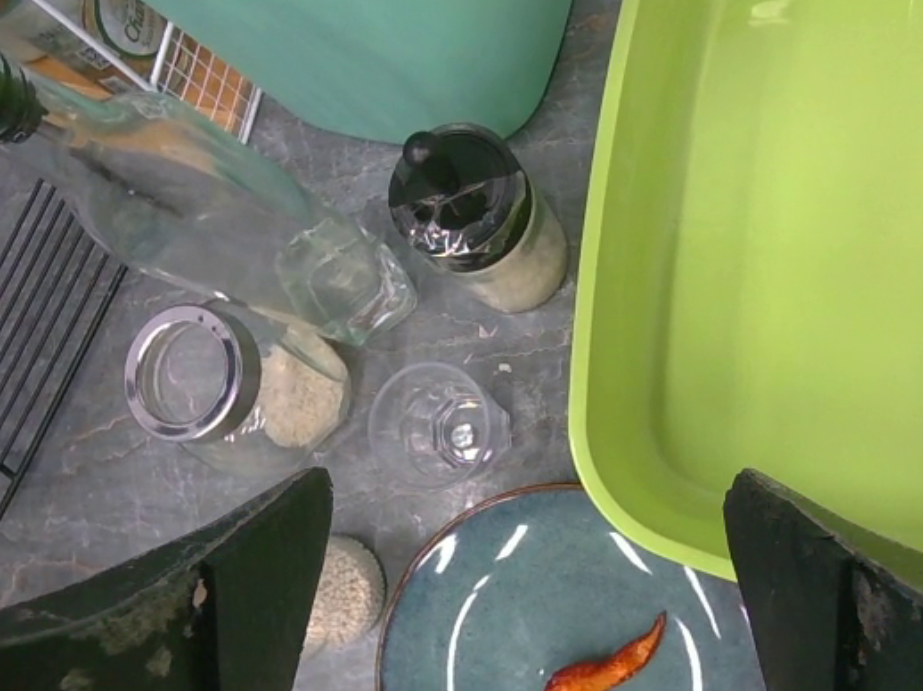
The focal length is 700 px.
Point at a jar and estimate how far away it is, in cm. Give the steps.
Pixel: (239, 387)
Opposite edges: (128, 352), (337, 426)
Apparent size = √((337 − 128)² + (426 − 352)²) = 222 px
Physical size ≈ 11.2 cm
Distance = focal length × physical size ÷ apparent size = 700 × 11.2 ÷ 222 = 35.3 cm
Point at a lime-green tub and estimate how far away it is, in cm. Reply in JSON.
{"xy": [845, 294], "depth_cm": 36.6}
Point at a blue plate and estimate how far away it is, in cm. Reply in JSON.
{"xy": [528, 588], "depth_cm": 38.3}
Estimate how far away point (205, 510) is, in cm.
44.7
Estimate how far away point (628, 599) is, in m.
0.370
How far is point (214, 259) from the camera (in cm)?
27.8
